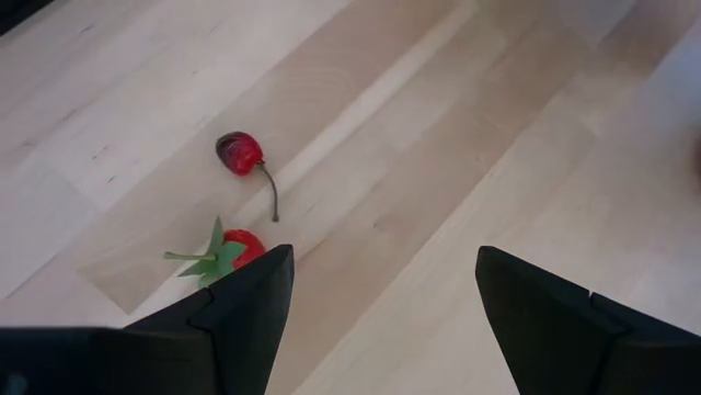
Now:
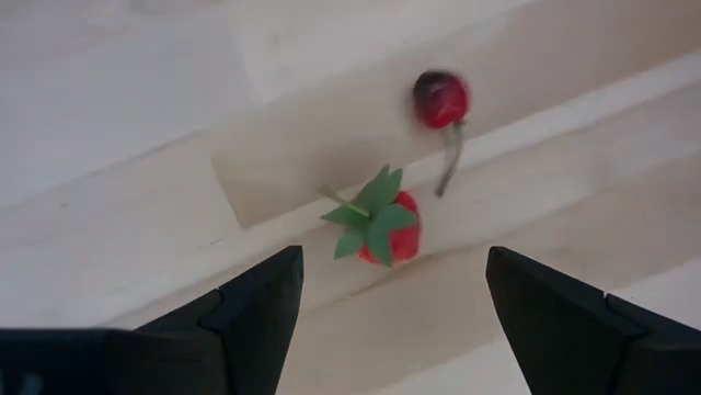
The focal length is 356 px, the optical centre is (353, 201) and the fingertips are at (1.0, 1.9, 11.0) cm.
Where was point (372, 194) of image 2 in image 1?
[214, 241]
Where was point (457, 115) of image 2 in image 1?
[255, 159]
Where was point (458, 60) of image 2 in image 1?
[245, 119]
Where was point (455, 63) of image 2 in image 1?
[243, 122]
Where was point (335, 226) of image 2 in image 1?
[197, 277]
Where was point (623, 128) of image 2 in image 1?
[390, 114]
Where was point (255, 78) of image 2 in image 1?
[90, 194]
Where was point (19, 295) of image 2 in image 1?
out of view
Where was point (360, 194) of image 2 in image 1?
[209, 246]
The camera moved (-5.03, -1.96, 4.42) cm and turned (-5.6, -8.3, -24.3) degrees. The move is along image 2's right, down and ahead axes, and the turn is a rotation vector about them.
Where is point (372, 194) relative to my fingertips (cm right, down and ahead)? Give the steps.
Match in image 1: (214, 241)
Lens distortion: small
Corrected for the turn = (214, 241) rotated by (5.6, 8.3, 24.3) degrees = (272, 159)
Parallax in x = 272 - 372 = -100 px
Pixels from centre = 272 - 353 = -81 px
Depth = (focal length * move right - pixels from centre * move ahead) / parallax = (356 * (-5.03) - (-81) * 4.42) / (-100) = (-1790.68 - (-358.02)) / (-100) = -1432.66 / (-100) = 14.3 cm
Right of the camera = (x - centre x) * depth / focal length = (372 - 353) * 14.3 / 356 = 0.8 cm
Down from the camera = (y - centre y) * depth / focal length = (194 - 201) * 14.3 / 356 = -0.3 cm
Offset = (right, down, depth) - fingertips = (0.8, -0.3, 14.3) - (1.0, 1.9, 11.0) = (-0.2, -2.2, 3.3) cm
Between the fingers? no
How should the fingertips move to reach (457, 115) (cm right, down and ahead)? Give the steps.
Match in image 1: (255, 159)
Lens distortion: small
Corrected for the turn = (255, 159) rotated by (5.6, 8.3, 24.3) degrees = (339, 100)
Parallax in x = 339 - 457 = -118 px
Pixels from centre = 339 - 353 = -14 px
Depth = (focal length * move right - pixels from centre * move ahead) / parallax = (356 * (-5.03) - (-14) * 4.42) / (-118) = (-1790.68 - (-61.88)) / (-118) = -1728.8 / (-118) = 14.7 cm
Right of the camera = (x - centre x) * depth / focal length = (457 - 353) * 14.7 / 356 = 4.3 cm
Down from the camera = (y - centre y) * depth / focal length = (115 - 201) * 14.7 / 356 = -3.6 cm
Offset = (right, down, depth) - fingertips = (4.3, -3.6, 14.7) - (1.0, 1.9, 11.0) = (3.3, -5.5, 3.7) cm
Between the fingers? no
